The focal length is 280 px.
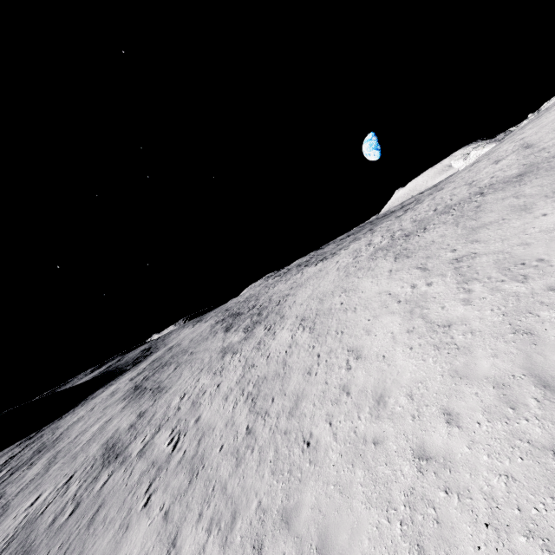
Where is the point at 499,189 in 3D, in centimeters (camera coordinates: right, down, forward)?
(1148, -456, 1438)

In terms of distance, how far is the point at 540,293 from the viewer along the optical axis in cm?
720

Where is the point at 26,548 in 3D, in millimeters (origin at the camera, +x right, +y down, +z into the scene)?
(-14532, 15686, 16062)

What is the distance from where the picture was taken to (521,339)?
6.59 meters

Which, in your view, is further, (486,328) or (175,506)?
(175,506)

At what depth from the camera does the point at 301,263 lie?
257 ft

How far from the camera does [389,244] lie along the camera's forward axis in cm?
2156

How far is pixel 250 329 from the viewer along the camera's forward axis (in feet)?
96.9

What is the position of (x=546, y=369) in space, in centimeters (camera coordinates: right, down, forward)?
(549, 188, 566)

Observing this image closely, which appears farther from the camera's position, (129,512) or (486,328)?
(129,512)

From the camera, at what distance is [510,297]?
25.8 ft

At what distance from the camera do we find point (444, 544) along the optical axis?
4.77 meters

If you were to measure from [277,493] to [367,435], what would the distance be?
3.32 m

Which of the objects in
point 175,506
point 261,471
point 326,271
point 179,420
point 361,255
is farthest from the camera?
point 326,271

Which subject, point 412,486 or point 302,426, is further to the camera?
point 302,426

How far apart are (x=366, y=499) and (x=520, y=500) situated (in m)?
3.04

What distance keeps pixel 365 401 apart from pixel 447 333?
333 cm

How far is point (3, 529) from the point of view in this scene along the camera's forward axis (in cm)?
1998

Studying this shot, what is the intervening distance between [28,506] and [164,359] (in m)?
26.3

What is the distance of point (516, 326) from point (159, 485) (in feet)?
52.6

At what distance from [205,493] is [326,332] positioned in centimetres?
898

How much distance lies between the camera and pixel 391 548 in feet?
17.3

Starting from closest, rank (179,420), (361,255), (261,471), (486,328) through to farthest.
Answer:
(486,328) → (261,471) → (179,420) → (361,255)
